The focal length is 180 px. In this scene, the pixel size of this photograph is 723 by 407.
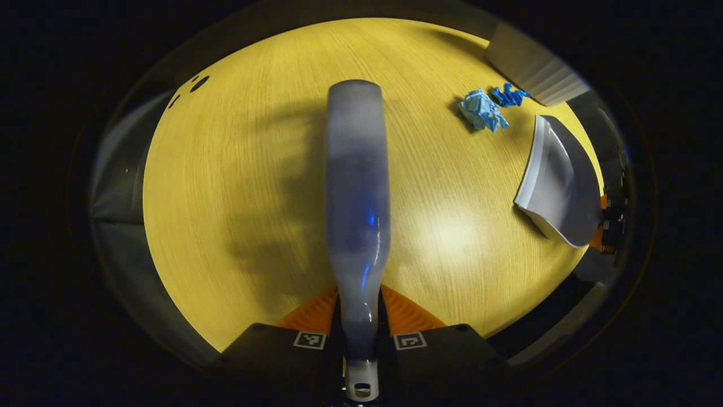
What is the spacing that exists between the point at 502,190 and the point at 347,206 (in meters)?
0.165

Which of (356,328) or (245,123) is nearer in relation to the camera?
(356,328)

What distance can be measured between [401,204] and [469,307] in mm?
156

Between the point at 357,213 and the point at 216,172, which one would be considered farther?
the point at 216,172

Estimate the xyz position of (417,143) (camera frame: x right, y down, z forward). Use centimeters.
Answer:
(4.9, -6.3, 14.2)

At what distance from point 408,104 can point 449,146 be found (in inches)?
2.36

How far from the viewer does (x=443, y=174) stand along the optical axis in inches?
5.64

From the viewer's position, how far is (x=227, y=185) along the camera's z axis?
0.142 meters

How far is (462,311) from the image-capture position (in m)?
0.144

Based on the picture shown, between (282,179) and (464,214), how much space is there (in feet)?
0.538

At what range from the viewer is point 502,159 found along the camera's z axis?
0.143 meters

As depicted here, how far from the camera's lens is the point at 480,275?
0.473 ft

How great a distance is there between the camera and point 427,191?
0.144 m

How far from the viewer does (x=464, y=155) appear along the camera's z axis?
0.143 metres

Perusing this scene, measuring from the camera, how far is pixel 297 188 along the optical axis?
14.4 centimetres

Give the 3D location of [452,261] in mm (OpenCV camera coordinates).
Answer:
(84, 56, 144)

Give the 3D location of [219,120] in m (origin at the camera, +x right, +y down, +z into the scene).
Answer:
(-0.168, -0.118, 0.141)

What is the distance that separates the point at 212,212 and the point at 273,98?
150mm

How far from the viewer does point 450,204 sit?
0.144 metres

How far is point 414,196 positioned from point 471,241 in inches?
2.96
